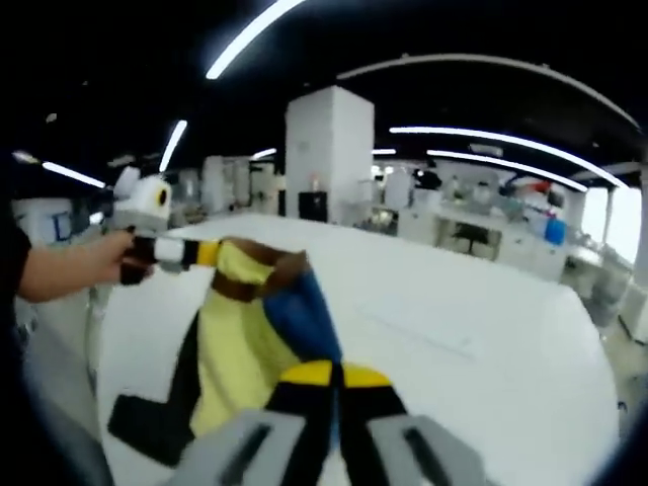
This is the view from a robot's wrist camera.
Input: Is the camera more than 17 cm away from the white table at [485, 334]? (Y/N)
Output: Y.
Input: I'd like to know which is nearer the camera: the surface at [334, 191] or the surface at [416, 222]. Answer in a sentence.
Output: For the surface at [334, 191] versus the surface at [416, 222], closer to the camera is the surface at [416, 222].
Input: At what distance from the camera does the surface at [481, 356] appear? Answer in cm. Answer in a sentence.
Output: Looking through the camera, the surface at [481, 356] is about 28.9 cm away.
